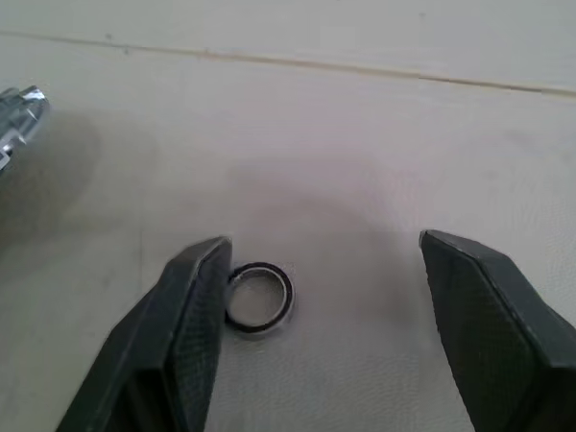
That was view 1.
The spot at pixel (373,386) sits 0.09 m from the camera.
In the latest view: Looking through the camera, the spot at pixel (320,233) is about 0.11 m away.
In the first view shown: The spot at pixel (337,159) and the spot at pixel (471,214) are 0.05 m apart.
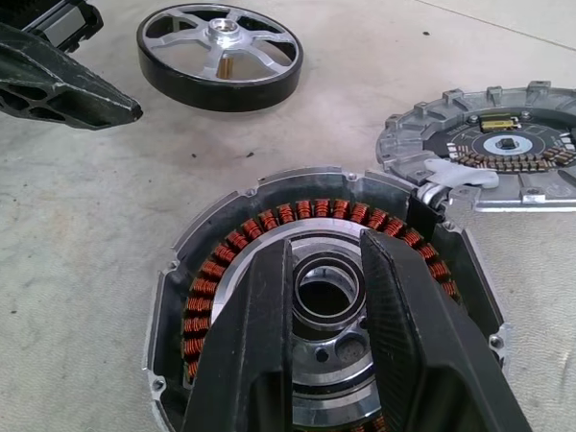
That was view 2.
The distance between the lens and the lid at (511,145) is 0.14 m.
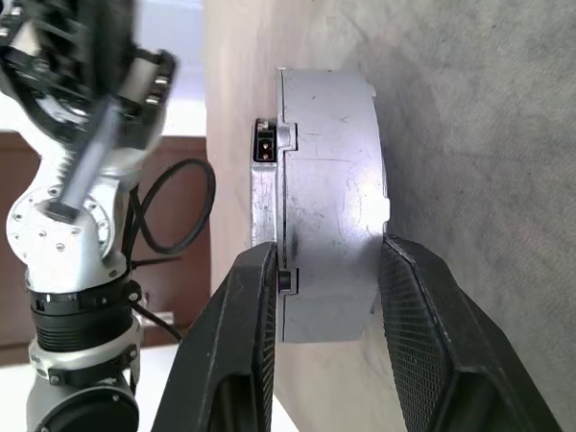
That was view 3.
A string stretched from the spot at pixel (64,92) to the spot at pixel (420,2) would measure 0.12 m.
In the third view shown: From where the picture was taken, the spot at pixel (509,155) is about 0.09 m away.
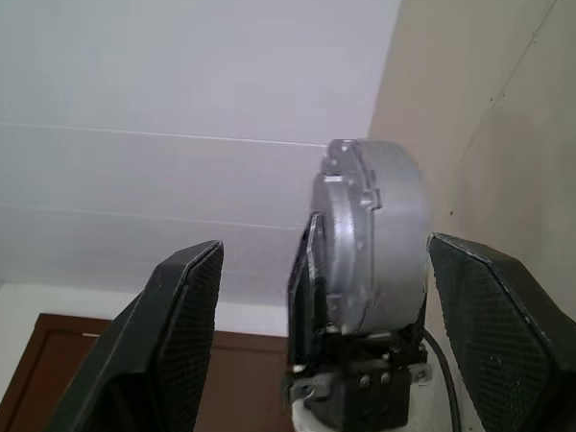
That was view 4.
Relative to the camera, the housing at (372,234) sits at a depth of 0.10 m.
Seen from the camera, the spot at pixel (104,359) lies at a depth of 0.06 m.
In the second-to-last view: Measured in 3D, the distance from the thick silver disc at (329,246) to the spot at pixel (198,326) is 0.04 m.
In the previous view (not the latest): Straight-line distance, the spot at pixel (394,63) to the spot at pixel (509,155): 0.06 m.
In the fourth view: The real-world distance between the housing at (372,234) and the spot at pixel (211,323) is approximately 0.05 m.
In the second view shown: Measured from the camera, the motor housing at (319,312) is 0.10 m away.
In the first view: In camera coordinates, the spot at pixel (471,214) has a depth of 0.12 m.
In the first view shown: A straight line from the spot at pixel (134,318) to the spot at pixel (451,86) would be 0.14 m long.
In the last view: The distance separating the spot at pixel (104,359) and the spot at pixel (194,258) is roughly 0.03 m.
